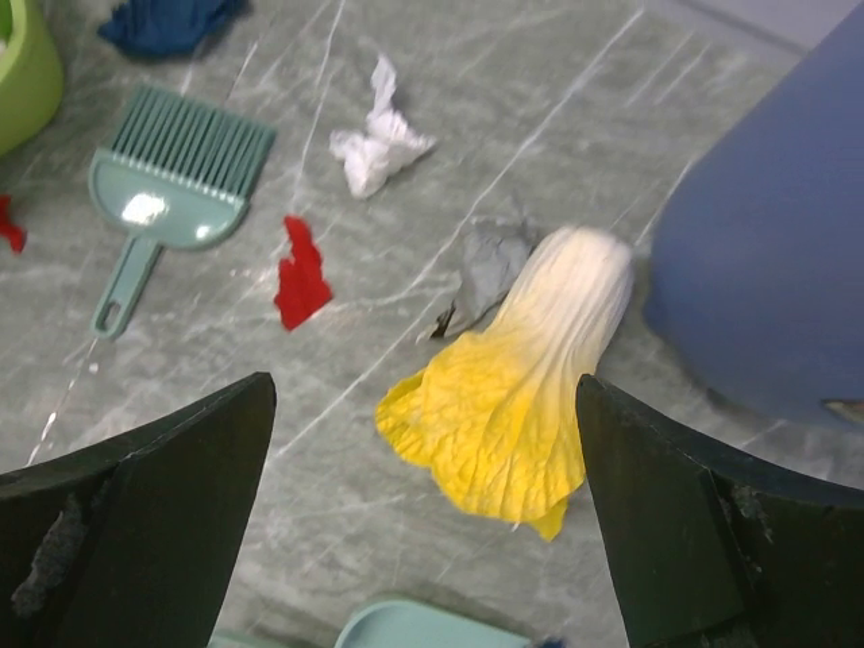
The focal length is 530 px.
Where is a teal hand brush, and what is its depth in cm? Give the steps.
Location: (176, 176)
Endpoints: (109, 338), (201, 103)
Span in the image = √((201 - 109)² + (338 - 103)²) = 252 px
True span ≈ 19.4 cm
Depth = focal length × true span / span in the image = 530 × 19.4 / 252 = 40.8 cm
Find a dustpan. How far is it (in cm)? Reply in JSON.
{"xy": [385, 624], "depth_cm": 36.8}
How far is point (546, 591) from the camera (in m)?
0.38
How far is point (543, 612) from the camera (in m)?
0.38
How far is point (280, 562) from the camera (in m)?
0.37
